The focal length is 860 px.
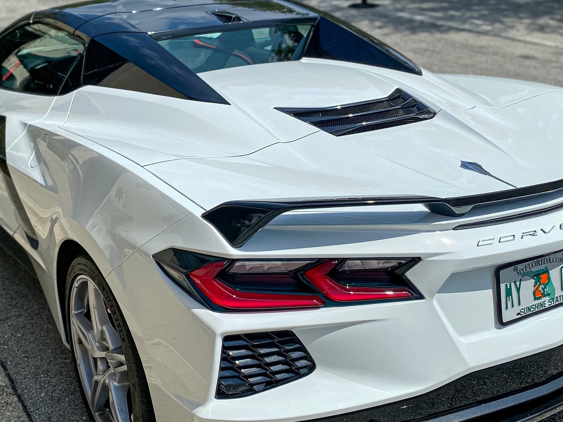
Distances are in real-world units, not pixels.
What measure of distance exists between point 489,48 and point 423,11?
325 centimetres

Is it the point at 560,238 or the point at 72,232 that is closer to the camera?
the point at 560,238

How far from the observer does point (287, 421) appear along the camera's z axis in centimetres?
234

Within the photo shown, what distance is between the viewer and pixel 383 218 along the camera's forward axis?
2356mm

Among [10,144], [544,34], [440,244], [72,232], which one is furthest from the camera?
[544,34]

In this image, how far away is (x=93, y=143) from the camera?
3.12 metres

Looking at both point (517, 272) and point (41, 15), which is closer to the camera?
point (517, 272)

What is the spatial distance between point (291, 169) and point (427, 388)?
2.61ft

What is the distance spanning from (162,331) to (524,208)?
1.10 m

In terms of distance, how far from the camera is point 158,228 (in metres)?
2.54

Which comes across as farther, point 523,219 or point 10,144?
point 10,144

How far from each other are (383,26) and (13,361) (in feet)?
29.9

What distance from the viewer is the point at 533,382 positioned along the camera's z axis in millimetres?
2621

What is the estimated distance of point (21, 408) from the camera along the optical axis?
11.3 ft

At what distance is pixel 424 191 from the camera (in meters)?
2.54

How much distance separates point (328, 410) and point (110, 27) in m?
2.19

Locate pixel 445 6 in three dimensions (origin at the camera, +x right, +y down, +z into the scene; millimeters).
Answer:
(2553, -3194, 13667)

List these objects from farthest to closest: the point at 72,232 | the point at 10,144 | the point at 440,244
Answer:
the point at 10,144 → the point at 72,232 → the point at 440,244

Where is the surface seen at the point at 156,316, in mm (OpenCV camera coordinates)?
(-366, 308, 2503)

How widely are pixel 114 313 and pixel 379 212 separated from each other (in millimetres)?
959

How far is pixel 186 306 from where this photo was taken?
237 centimetres

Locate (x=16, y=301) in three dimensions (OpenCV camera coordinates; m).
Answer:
(-1.35, 0.46, 4.36)

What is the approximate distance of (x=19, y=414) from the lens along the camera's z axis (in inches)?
134
